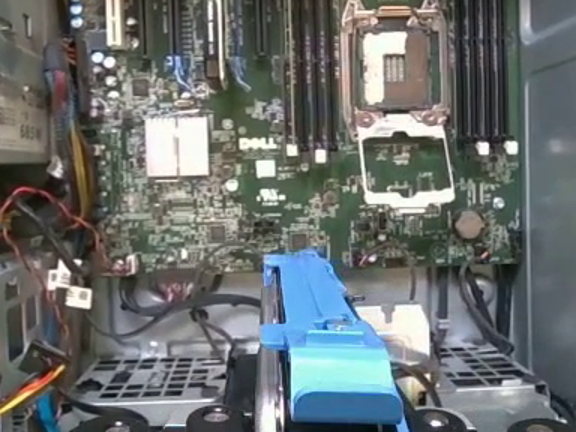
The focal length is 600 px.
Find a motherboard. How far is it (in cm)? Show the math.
Location: (296, 30)
Edges: (79, 60), (514, 52)
Size in the image = sqrt((514 - 79)^2 + (60 - 52)^2) = 435 px
Physical size: about 32.0 cm
Distance = focal length * physical size / size in the image = 600 * 32.0 / 435 = 44.1 cm
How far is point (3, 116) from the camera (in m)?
0.33
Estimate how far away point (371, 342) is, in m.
0.11
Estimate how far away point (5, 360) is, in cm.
31.5
